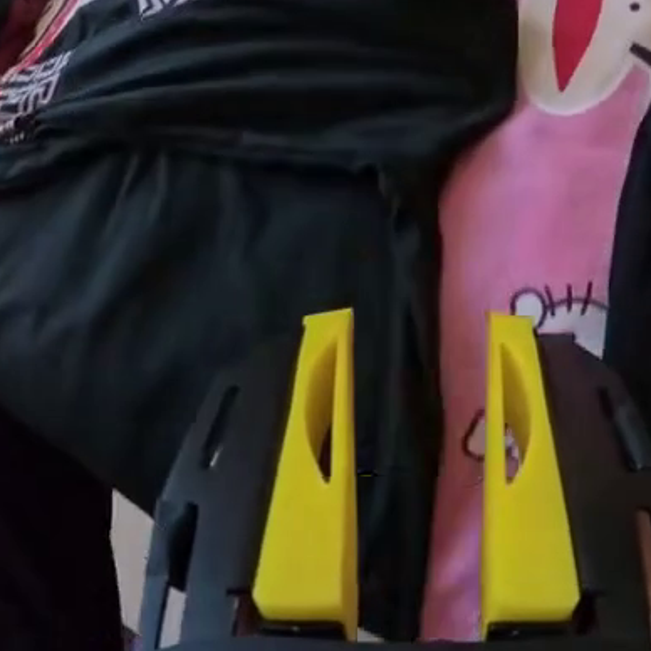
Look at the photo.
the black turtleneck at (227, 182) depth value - 25.4 cm.
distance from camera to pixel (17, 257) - 30.0 cm.
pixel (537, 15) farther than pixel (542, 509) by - 16.5 cm.
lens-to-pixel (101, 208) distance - 27.9 cm.
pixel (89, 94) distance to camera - 30.9 cm.
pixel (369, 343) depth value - 20.5 cm.
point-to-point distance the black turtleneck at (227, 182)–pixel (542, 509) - 23.5 cm.
